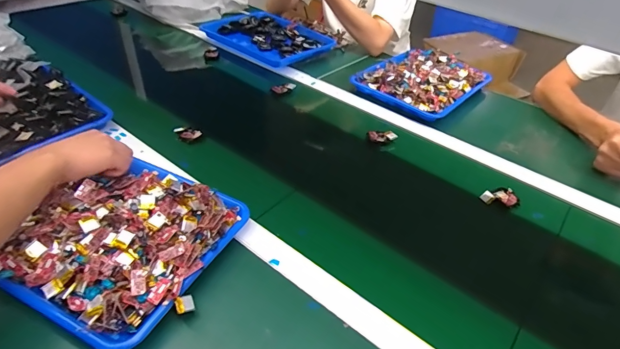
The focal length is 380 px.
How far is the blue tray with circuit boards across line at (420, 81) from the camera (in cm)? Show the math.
Edge pixels: (350, 79), (491, 76)
Physical size: about 34.7 cm
Size in the image = sqrt((491 - 350)^2 + (79 - 76)^2) = 141 px
Depth = focal length * physical size / size in the image = 380 * 34.7 / 141 = 93.5 cm
